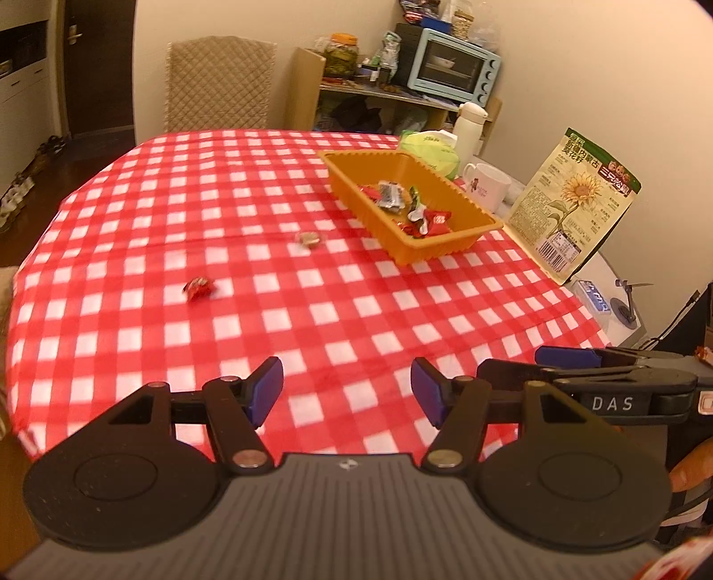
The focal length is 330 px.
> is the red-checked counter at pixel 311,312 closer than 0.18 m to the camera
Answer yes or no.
no
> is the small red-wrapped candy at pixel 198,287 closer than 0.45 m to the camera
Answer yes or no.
yes
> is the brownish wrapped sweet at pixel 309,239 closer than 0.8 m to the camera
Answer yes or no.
yes
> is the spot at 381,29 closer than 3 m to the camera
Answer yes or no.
yes
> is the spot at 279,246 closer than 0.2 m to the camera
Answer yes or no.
no
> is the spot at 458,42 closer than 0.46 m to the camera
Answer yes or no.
no
